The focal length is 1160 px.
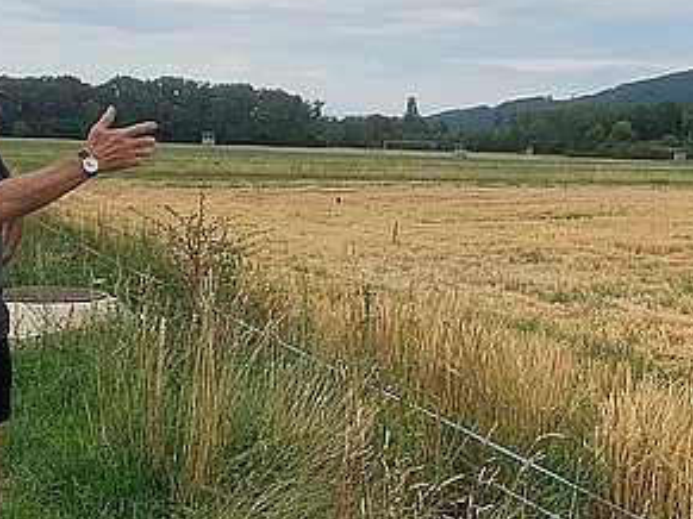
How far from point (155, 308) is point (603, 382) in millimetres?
2970

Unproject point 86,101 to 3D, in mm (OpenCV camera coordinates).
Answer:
(-14612, -8905, 65894)

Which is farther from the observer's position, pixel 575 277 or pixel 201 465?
pixel 575 277

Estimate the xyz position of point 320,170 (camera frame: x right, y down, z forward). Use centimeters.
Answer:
(-150, -515, 6727)

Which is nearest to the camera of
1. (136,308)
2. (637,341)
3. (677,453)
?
(677,453)

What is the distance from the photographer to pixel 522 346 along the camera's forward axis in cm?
623

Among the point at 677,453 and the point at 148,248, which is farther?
the point at 148,248

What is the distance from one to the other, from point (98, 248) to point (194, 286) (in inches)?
225

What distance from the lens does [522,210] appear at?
37071 mm

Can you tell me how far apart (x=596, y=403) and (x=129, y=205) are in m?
19.9

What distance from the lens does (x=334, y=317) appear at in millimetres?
7557

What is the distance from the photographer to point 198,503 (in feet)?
15.9

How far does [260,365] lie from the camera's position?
20.8 feet

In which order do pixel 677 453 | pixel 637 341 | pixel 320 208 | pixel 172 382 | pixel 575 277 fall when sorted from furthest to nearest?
pixel 320 208 > pixel 575 277 > pixel 637 341 > pixel 172 382 > pixel 677 453

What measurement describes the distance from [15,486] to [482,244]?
19.1 meters

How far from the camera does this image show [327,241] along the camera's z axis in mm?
23419

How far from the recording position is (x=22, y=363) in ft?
25.7

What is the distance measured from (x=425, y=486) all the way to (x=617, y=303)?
10.1 metres

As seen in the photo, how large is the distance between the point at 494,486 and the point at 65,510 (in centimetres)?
189

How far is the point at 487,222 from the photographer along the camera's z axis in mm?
31159

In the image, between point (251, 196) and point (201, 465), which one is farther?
point (251, 196)

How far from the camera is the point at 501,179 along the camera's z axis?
62.8 meters

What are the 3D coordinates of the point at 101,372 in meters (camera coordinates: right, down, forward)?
(-1.34, 0.62, 6.35)
